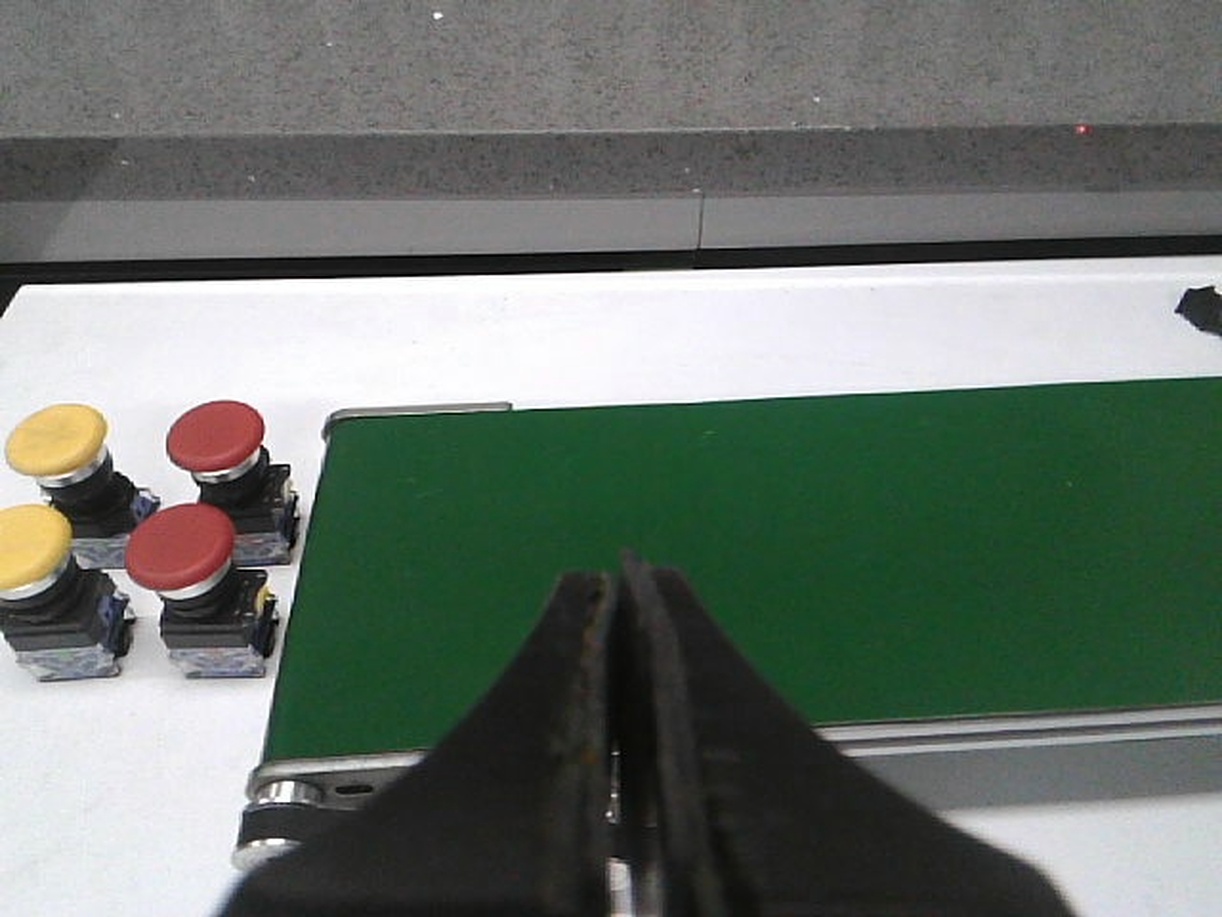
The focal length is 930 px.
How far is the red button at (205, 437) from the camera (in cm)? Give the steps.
Real size ≈ 3.6 cm
Endpoints: (168, 437), (262, 437)
Apparent size = 262 - 168 = 94 px
Depth = focal length * real size / apparent size = 930 * 3.6 / 94 = 35.6 cm
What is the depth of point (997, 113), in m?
0.522
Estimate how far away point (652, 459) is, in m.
0.378
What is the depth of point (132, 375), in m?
0.510
